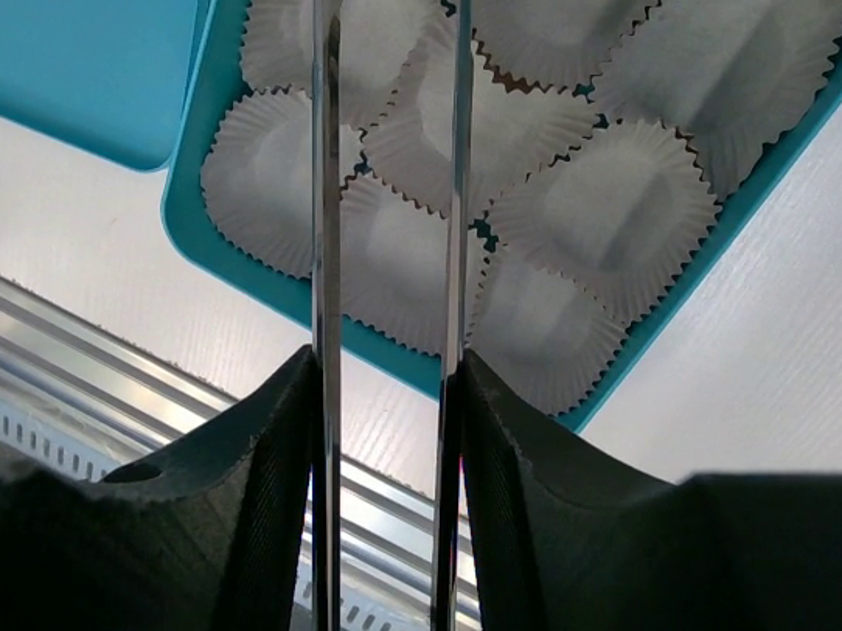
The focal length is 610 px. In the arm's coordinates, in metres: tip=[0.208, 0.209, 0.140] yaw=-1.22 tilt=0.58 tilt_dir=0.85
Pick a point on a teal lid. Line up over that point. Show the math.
Teal lid: at (56, 20)
Spot straight below the gripper: (465, 244)
Error right in the picture ≈ -0.202 m
Error up in the picture ≈ 0.081 m
Picture right, in the arm's axes = (cos(yaw), sin(yaw)) = (cos(-1.22), sin(-1.22)) = (0.344, -0.939)
Picture up, in the arm's axes = (-sin(yaw), cos(yaw)) = (0.939, 0.344)
Move = error right × picture right + error up × picture up = -0.202 × (0.344, -0.939) + 0.081 × (0.939, 0.344) = (0.007, 0.218) m
Goal = tip + move = (0.208, 0.209) + (0.007, 0.218) = (0.215, 0.427) m
Distance to move = √(0.007² + 0.218²) = 0.218 m
Lined up already (within 0.02 m)? 0.218 ≥ 0.02, so no
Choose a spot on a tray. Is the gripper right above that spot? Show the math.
Tray: at (218, 87)
Spot straight below the gripper: (465, 244)
Error right in the picture ≈ -0.097 m
Error up in the picture ≈ 0.056 m
Picture right, in the arm's axes = (cos(yaw), sin(yaw)) = (cos(-1.22), sin(-1.22)) = (0.344, -0.939)
Picture up, in the arm's axes = (-sin(yaw), cos(yaw)) = (0.939, 0.344)
Move = error right × picture right + error up × picture up = -0.097 × (0.344, -0.939) + 0.056 × (0.939, 0.344) = (0.019, 0.110) m
Goal = tip + move = (0.208, 0.209) + (0.019, 0.110) = (0.227, 0.319) m
Distance to move = √(0.019² + 0.110²) = 0.112 m
Lined up (within 0.02 m)? 0.112 ≥ 0.02, so no
